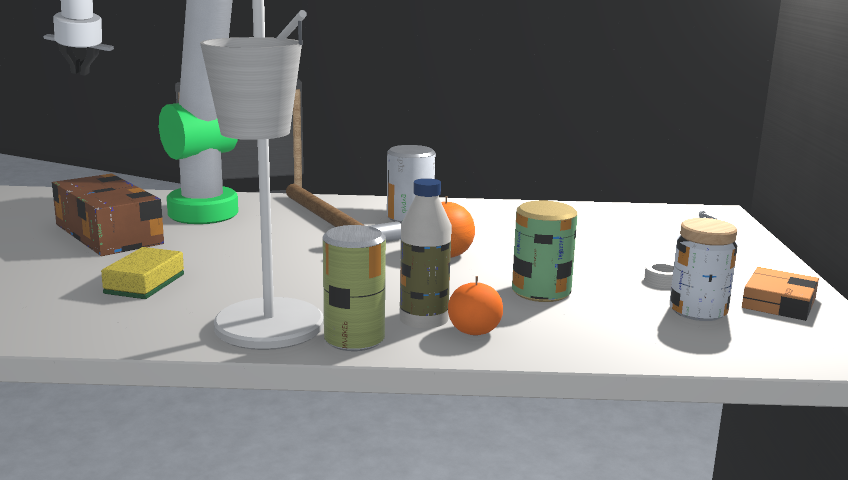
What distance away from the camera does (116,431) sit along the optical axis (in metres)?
2.480

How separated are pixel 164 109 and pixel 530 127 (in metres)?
2.824

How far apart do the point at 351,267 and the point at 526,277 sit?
263mm

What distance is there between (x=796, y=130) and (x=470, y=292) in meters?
0.678

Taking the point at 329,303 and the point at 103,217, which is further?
the point at 103,217

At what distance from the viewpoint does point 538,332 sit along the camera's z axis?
3.288 feet

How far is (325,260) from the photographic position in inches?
36.46

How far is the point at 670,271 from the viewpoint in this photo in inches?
46.13

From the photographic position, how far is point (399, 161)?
53.09 inches

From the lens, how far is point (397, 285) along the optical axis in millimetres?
1130

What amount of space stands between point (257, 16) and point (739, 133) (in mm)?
3096

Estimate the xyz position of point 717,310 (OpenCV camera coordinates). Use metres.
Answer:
(0.340, 0.082, 1.035)

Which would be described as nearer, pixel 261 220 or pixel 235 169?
pixel 261 220

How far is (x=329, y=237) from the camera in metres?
0.919

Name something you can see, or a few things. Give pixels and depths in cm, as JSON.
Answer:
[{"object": "can", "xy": [404, 174], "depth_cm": 135.2}, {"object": "sponge", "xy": [142, 272], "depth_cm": 106.4}]

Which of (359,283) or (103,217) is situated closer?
(359,283)

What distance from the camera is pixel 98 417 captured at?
2.550m

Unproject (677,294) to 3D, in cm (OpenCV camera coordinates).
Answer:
(29.8, 6.4, 104.9)
